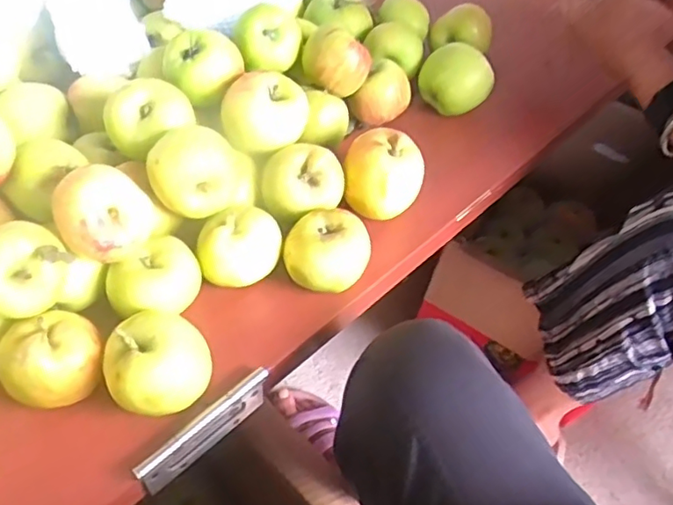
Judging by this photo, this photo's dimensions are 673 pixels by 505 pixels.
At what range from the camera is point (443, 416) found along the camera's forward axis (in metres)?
0.36

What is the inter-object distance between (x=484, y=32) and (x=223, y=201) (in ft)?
1.21

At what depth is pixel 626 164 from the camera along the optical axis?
0.92 m

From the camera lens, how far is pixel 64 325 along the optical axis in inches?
14.71

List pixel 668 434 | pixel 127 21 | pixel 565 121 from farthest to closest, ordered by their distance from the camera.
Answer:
pixel 668 434 → pixel 565 121 → pixel 127 21

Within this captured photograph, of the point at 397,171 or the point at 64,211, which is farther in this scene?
the point at 397,171

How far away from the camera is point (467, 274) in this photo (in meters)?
0.75

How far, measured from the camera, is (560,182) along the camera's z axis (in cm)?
117.8

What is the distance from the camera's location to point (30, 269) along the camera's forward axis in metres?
0.36

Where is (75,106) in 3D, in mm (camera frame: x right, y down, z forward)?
(-221, -124, 513)

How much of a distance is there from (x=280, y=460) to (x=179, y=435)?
7.70 inches

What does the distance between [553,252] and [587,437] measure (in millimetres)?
307

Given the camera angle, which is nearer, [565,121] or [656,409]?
[565,121]

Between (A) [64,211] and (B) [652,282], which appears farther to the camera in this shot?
(B) [652,282]

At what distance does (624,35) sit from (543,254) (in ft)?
1.58

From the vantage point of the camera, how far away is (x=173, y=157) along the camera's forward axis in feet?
1.35

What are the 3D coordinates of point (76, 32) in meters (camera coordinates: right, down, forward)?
(-0.225, -0.191, 0.523)

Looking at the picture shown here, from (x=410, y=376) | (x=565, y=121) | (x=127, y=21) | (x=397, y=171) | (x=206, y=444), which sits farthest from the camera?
(x=565, y=121)

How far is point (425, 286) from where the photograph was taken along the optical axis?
80.9cm

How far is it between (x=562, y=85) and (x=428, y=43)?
0.16m

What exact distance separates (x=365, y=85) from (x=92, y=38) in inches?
9.73

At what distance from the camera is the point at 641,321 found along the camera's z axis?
0.53 metres

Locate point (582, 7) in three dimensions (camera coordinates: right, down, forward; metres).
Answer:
(0.252, -0.251, 0.619)
